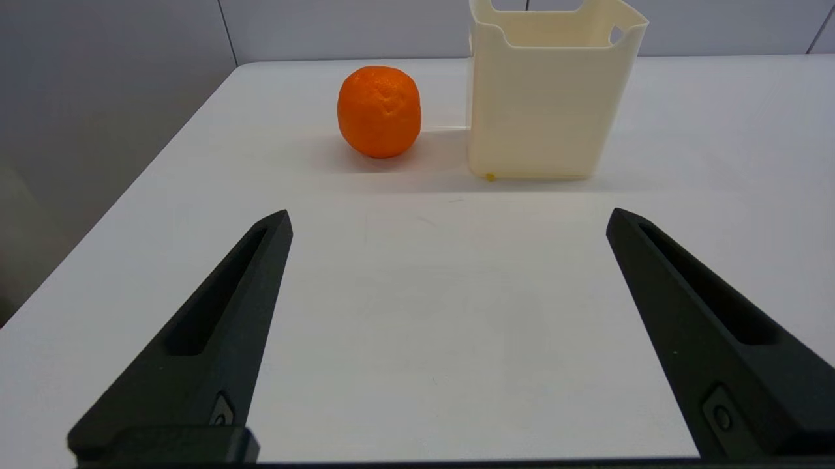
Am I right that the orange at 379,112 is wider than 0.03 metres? yes
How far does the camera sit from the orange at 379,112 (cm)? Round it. 34 centimetres
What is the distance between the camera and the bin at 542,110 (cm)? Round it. 31 centimetres
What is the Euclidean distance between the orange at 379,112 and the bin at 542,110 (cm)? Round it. 13 centimetres
